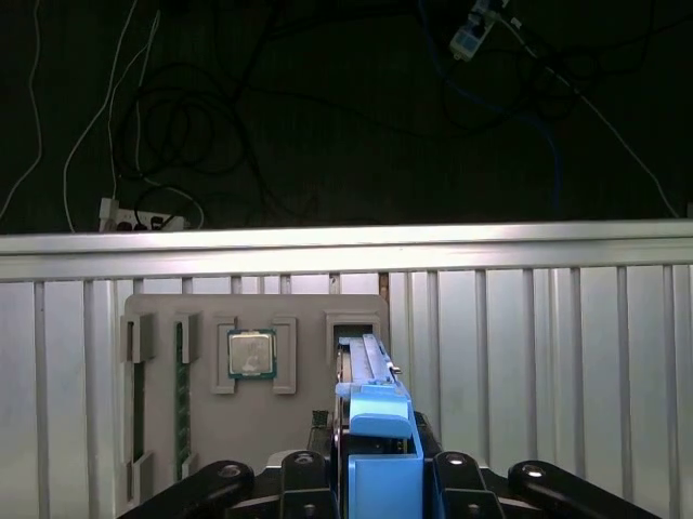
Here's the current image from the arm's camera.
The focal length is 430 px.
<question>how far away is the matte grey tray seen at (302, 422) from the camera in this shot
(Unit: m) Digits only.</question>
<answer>0.338</answer>
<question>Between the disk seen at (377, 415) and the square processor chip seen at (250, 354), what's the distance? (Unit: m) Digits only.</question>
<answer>0.216</answer>
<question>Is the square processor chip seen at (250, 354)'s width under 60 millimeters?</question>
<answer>Yes.</answer>
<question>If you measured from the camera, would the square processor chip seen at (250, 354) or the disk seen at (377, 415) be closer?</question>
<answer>disk</answer>
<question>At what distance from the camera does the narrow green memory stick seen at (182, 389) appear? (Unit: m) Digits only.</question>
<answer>0.324</answer>
